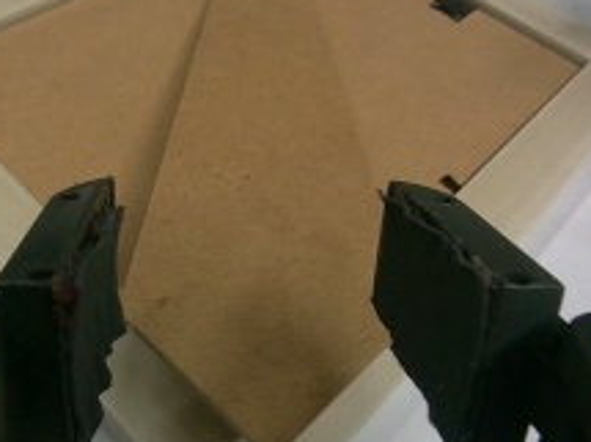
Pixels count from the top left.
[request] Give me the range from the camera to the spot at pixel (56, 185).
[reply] 16.8 cm
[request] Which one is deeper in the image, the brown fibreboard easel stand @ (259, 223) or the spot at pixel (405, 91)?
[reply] The spot at pixel (405, 91)
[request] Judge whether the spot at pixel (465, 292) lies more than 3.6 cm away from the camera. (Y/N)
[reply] Y
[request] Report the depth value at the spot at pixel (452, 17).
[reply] 26.2 cm
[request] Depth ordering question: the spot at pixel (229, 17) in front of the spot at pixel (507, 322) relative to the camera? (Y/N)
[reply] N
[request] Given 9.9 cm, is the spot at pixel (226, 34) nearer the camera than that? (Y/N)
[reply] N
